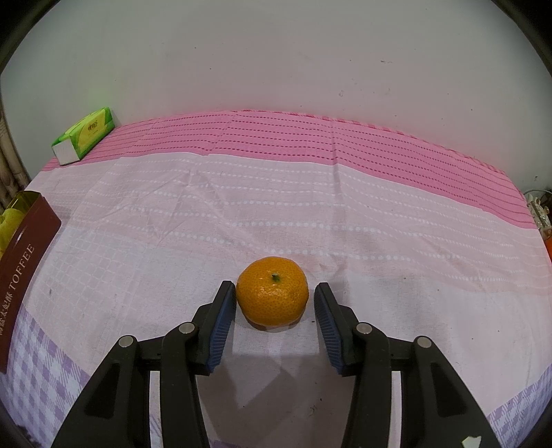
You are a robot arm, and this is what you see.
Q: quick q: point (374, 316) farther from cam than point (435, 233)?
Options: Yes | No
A: No
Q: what depth is point (284, 84) at
Options: 269 mm | 92 mm | 157 mm
A: 269 mm
Q: Of point (312, 58) and point (335, 362), which sits deeper in the scene?
Options: point (335, 362) | point (312, 58)
A: point (312, 58)
